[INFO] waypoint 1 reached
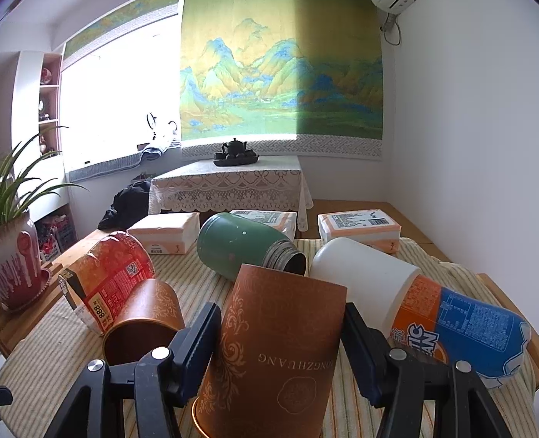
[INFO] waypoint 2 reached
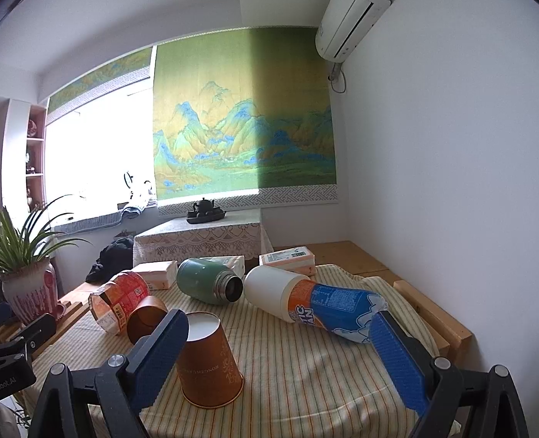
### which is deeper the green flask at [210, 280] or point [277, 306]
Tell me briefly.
It would be the green flask at [210, 280].

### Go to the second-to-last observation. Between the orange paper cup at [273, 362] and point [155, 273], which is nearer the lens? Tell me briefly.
The orange paper cup at [273, 362], it seems.

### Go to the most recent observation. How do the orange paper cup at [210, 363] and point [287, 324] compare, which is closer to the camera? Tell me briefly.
Going with the orange paper cup at [210, 363].

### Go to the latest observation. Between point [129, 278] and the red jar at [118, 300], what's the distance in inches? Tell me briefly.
1.9 inches or so.

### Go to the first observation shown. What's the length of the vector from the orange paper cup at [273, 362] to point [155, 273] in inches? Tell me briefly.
I'd say 11.1 inches.

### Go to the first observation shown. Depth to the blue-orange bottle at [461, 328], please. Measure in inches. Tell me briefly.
4.6 inches from the camera.

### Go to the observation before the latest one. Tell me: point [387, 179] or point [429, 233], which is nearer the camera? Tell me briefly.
Point [429, 233] sits closer.

